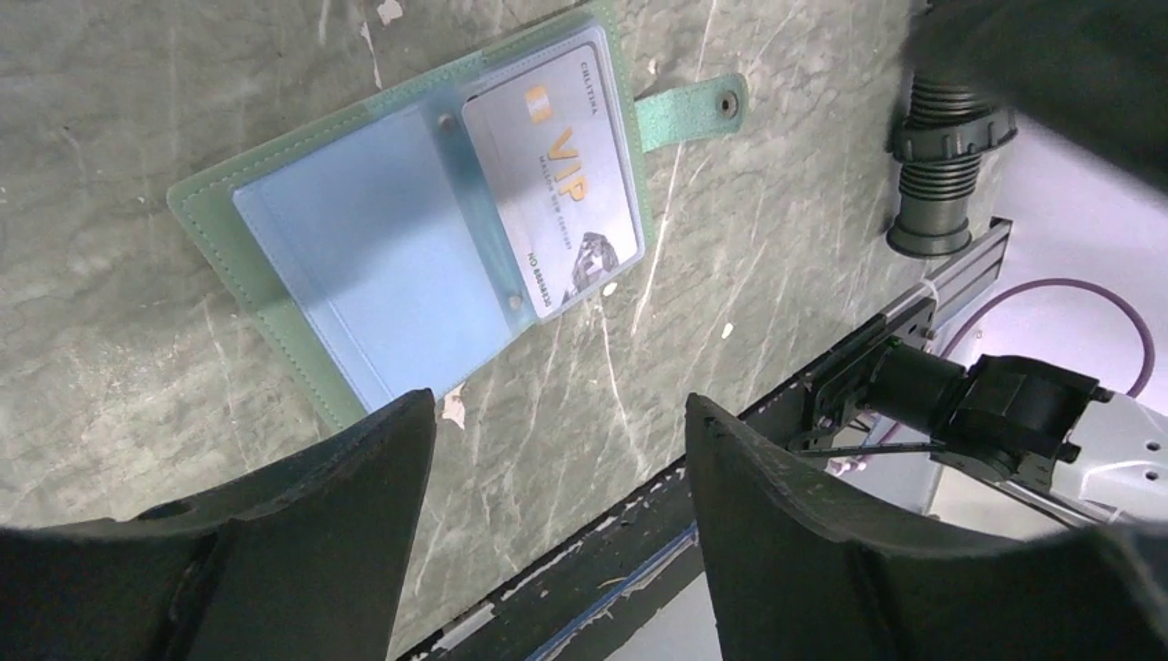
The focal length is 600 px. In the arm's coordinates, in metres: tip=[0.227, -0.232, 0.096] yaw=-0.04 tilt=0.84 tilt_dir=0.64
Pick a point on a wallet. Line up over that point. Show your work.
Wallet: pixel (407, 230)
Spot straight below the gripper: (419, 319)
Gap right in the picture ~ -0.001 m
Gap up in the picture ~ 0.030 m
Picture right, in the arm's axes = (cos(yaw), sin(yaw)) = (cos(-0.04), sin(-0.04)) = (0.999, -0.040)
Picture up, in the arm's axes = (-sin(yaw), cos(yaw)) = (0.040, 0.999)
Move = gap right * picture right + gap up * picture up = -0.001 * (0.999, -0.040) + 0.030 * (0.040, 0.999) = (0.000, 0.030) m
Target = tip + move = (0.227, -0.232) + (0.000, 0.030) = (0.227, -0.202) m
Distance to move = sqrt(0.000**2 + 0.030**2) = 0.030 m
Lined up to begin with (within 0.02 m)? 0.030 >= 0.02, so no
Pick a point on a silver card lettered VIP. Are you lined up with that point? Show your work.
Silver card lettered VIP: pixel (537, 120)
Spot straight below the gripper: (419, 319)
Gap right in the picture ~ 0.047 m
Gap up in the picture ~ 0.062 m
Picture right, in the arm's axes = (cos(yaw), sin(yaw)) = (cos(-0.04), sin(-0.04)) = (0.999, -0.040)
Picture up, in the arm's axes = (-sin(yaw), cos(yaw)) = (0.040, 0.999)
Move = gap right * picture right + gap up * picture up = 0.047 * (0.999, -0.040) + 0.062 * (0.040, 0.999) = (0.049, 0.060) m
Target = tip + move = (0.227, -0.232) + (0.049, 0.060) = (0.276, -0.172) m
Distance to move = sqrt(0.049**2 + 0.060**2) = 0.077 m
Lined up (within 0.02 m)? 0.077 >= 0.02, so no
